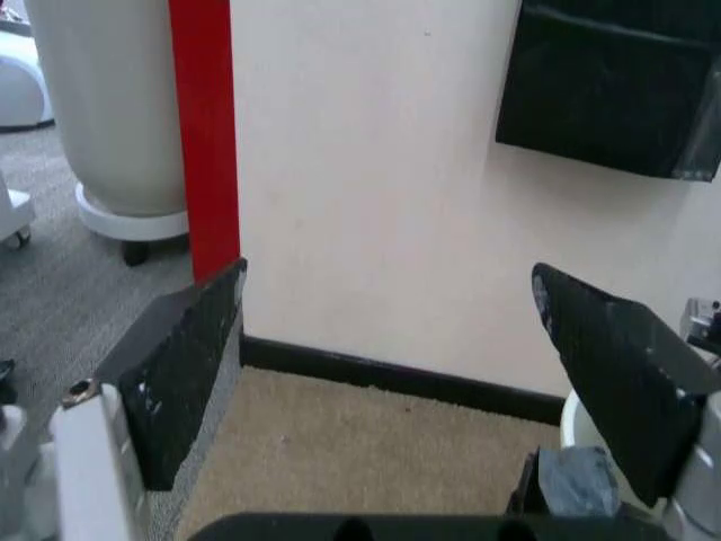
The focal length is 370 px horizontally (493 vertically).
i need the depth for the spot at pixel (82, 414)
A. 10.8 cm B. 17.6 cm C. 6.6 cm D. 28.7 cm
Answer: C
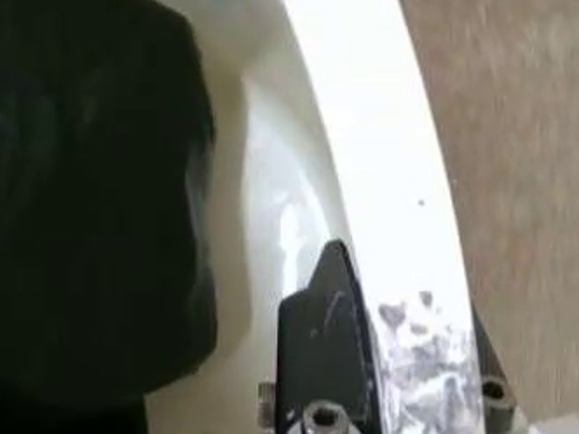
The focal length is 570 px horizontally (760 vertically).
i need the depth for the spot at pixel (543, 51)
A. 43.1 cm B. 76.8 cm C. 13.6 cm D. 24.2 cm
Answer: A
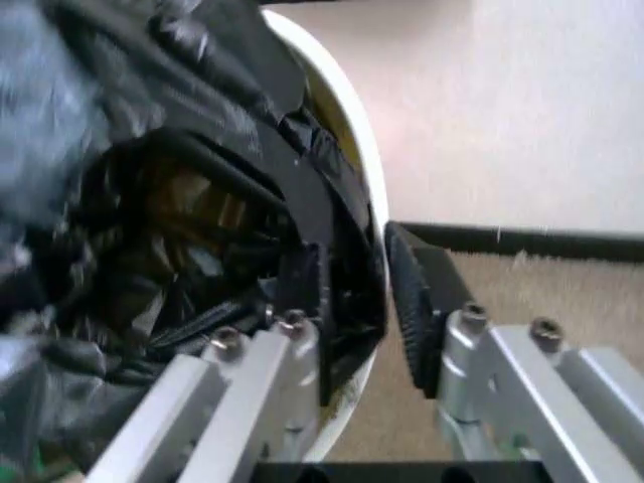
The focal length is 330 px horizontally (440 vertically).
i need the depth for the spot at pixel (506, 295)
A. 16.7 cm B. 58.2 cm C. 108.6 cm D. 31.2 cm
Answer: B
